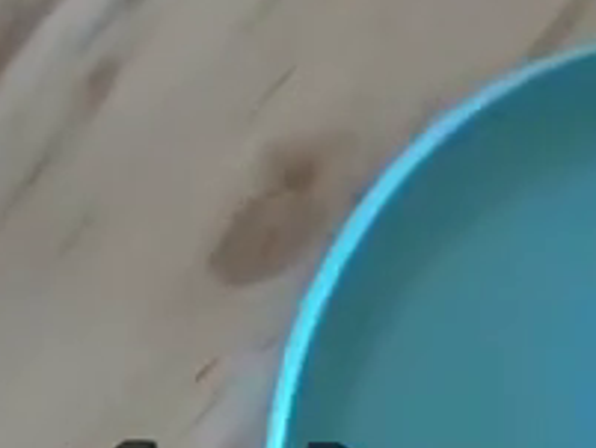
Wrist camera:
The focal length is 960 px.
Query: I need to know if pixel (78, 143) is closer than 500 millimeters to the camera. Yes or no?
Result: Yes
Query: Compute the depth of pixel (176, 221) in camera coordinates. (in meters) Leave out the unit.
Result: 0.206
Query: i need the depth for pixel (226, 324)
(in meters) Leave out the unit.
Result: 0.214
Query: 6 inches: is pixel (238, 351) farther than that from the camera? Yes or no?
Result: Yes
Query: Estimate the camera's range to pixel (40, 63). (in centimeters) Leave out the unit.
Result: 19.1
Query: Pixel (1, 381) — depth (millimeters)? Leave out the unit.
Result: 193
